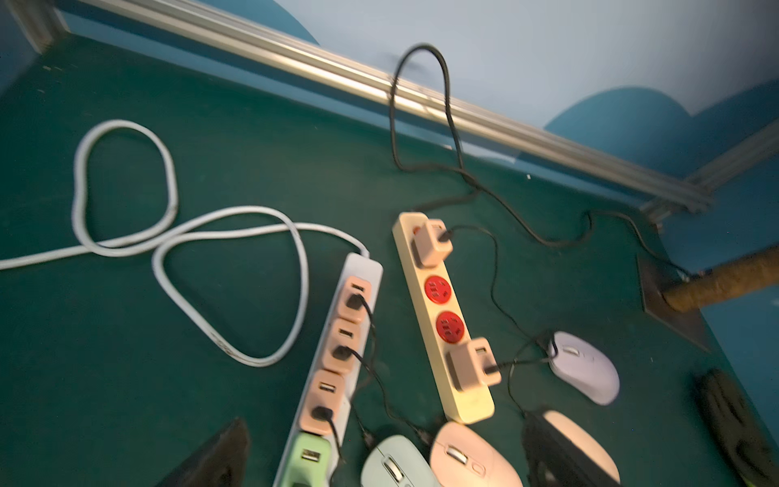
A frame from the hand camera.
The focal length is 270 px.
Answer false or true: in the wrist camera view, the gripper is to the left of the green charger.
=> false
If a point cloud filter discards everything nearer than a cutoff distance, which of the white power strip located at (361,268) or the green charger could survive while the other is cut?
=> the white power strip
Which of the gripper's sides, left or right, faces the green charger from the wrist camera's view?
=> left
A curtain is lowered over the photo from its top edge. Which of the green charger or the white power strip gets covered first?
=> the white power strip
